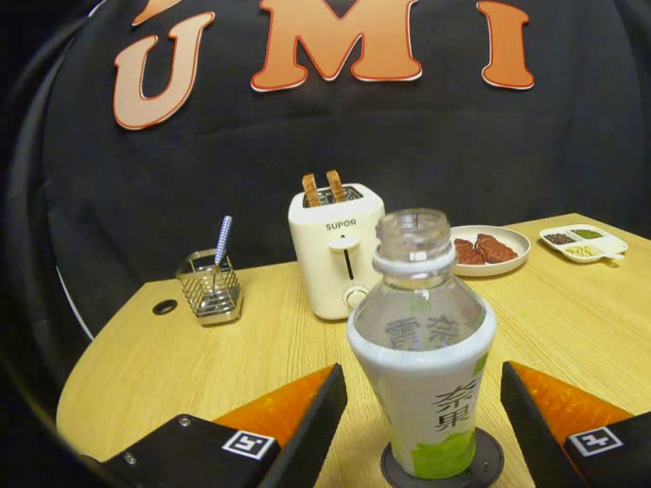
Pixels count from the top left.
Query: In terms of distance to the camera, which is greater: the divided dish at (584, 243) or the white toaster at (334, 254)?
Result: divided dish
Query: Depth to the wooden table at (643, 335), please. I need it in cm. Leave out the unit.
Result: 20.6
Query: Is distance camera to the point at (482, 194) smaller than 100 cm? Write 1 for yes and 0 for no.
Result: 1
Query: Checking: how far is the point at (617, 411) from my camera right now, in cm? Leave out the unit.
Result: 5.7
